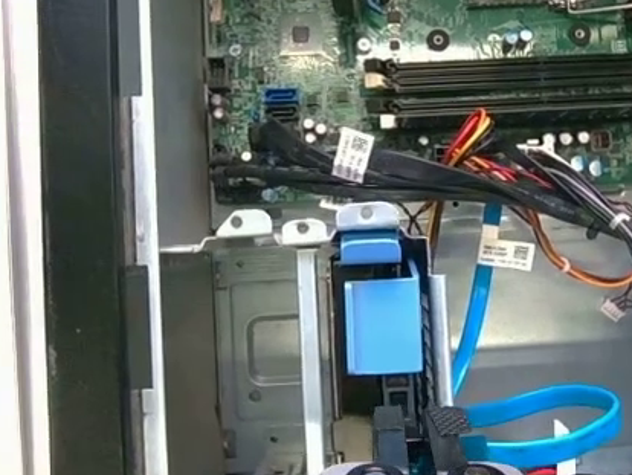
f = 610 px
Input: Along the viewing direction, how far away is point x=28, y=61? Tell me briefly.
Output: I'd say 34.2 cm.
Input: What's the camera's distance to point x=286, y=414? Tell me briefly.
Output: Point x=286, y=414 sits about 32.6 cm away.
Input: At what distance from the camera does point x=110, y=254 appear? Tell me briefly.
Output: 15.7 cm or so.
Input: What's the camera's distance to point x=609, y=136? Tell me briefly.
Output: Roughly 29.3 cm.
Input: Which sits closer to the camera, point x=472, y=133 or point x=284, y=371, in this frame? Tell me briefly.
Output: Point x=472, y=133 is in front.
